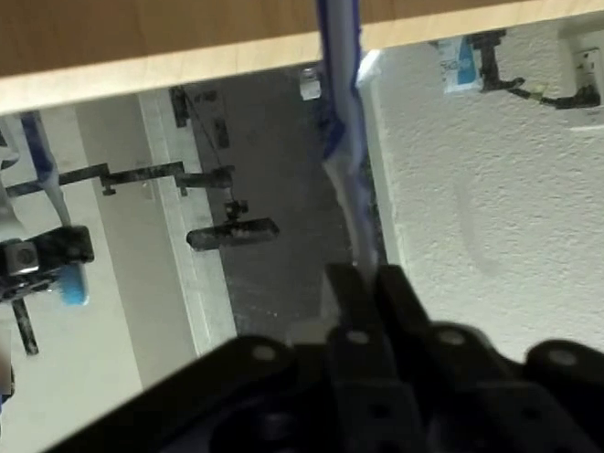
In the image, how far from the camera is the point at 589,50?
2.670 feet

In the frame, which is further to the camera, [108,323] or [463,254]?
[108,323]

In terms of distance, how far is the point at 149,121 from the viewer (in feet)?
6.940

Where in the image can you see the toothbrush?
[338,9]

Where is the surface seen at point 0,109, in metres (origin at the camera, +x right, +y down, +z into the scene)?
(-0.108, -0.042, 0.232)

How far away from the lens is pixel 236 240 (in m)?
1.191

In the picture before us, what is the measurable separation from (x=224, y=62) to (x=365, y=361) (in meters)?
0.181

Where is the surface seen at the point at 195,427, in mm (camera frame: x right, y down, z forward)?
(-16, 30, 98)

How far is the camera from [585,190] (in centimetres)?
86.1

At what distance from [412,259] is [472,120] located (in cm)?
27.3

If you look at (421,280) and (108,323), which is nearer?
(421,280)

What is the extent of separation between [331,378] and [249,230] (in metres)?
1.070

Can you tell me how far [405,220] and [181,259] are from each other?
1258 millimetres

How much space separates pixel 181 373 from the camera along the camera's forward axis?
0.111 metres

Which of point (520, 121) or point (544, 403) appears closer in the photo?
point (544, 403)

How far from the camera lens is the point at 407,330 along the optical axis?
135 millimetres

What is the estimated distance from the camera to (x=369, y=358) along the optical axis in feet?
0.395

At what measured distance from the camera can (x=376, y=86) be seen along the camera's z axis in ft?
3.621
